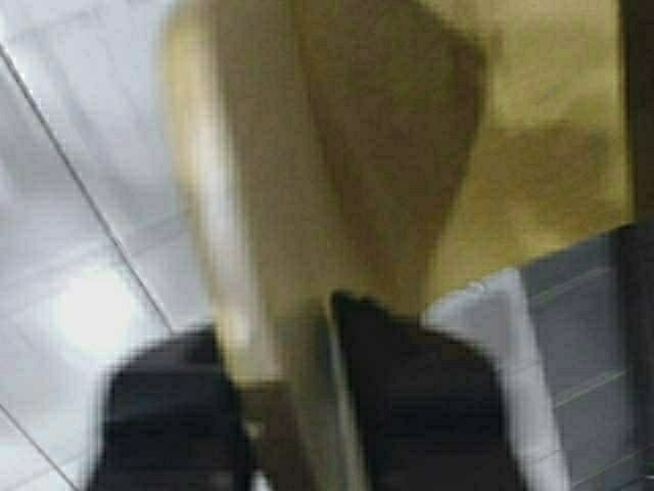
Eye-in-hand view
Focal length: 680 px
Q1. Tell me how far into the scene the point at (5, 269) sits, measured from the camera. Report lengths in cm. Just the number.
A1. 86.5

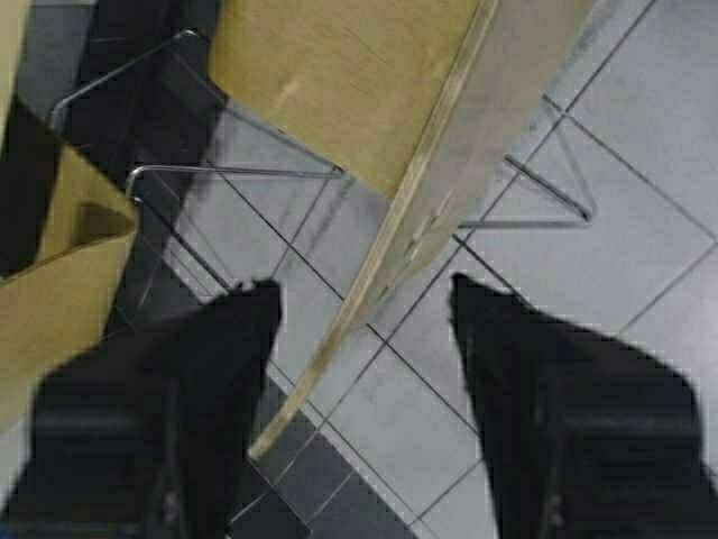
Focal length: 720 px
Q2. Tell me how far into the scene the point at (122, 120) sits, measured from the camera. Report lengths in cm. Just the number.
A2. 147.1

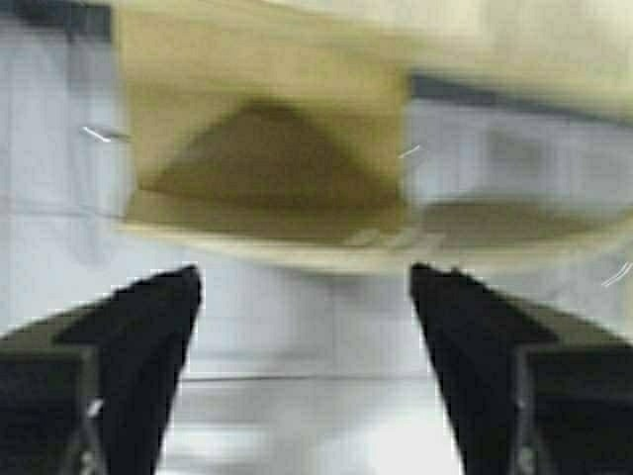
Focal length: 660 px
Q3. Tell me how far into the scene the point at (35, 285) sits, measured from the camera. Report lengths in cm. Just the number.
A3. 107.3

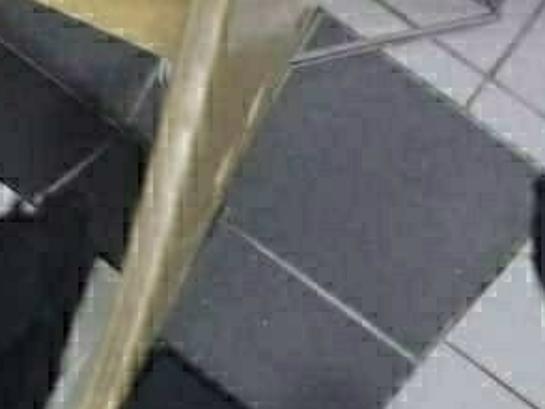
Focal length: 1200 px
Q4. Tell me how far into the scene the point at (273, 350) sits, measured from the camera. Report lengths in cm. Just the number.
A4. 140.7

